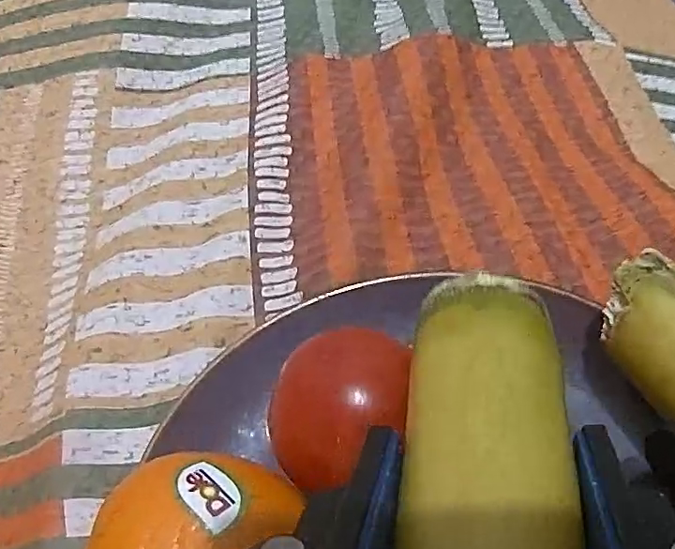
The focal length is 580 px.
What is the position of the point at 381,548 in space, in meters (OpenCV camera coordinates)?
(0.005, 0.045, 0.088)

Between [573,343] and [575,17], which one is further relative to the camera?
[575,17]

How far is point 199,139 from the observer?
10.35 inches

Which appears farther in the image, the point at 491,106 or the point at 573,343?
the point at 491,106

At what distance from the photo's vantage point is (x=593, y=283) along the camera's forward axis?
203 millimetres

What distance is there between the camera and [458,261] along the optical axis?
21.6 cm

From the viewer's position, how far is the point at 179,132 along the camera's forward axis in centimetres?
26.7

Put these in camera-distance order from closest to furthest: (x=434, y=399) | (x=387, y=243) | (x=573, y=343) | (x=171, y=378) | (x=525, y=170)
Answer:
(x=434, y=399)
(x=573, y=343)
(x=171, y=378)
(x=387, y=243)
(x=525, y=170)

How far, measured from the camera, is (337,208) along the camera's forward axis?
232 mm

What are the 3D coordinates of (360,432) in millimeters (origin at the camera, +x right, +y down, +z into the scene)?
(5, 38, 137)

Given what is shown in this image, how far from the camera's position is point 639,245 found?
0.687 ft

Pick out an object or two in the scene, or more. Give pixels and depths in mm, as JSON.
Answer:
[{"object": "bedspread", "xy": [113, 114], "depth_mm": 276}, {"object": "dark plate", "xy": [226, 386], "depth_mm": 179}, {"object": "tomato", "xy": [338, 404], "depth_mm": 140}, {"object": "orange", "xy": [179, 526], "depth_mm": 115}]

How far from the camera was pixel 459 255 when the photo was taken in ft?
0.712

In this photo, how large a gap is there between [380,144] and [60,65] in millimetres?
190

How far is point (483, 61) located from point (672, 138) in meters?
0.113

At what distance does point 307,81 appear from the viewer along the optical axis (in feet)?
0.915

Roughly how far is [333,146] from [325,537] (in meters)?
0.193

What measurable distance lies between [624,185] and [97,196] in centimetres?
24.5
